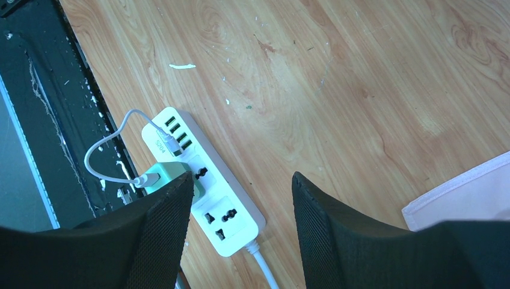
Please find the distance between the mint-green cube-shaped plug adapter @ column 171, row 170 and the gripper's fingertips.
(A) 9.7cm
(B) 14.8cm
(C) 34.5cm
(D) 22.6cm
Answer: (A)
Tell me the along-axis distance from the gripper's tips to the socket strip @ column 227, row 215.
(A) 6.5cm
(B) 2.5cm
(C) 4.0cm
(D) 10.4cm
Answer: (B)
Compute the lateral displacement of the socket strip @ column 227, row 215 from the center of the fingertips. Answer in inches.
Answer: 0.7in to the left
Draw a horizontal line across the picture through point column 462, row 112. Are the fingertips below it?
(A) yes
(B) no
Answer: (A)
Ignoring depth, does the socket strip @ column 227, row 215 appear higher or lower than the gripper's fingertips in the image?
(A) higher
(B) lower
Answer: (B)
